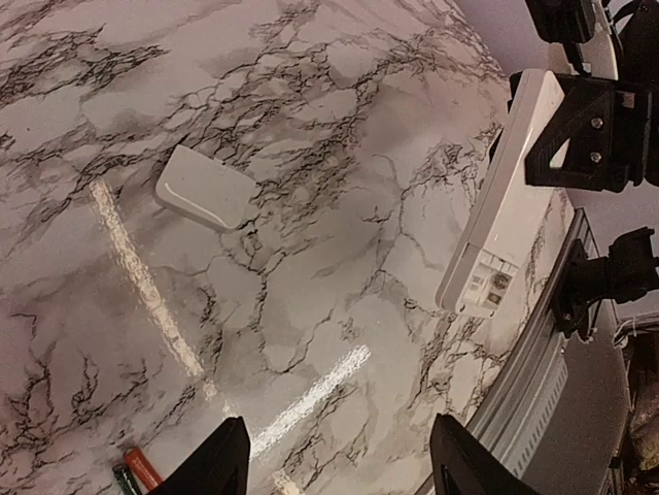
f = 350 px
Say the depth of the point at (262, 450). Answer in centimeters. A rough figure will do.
18 cm
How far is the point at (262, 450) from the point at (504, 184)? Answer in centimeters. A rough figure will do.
19 cm
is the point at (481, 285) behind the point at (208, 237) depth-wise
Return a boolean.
False
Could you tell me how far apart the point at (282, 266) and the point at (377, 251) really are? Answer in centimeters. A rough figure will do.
8 cm
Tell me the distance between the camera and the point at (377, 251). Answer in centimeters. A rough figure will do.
26 cm
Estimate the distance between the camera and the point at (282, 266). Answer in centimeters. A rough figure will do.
21 cm
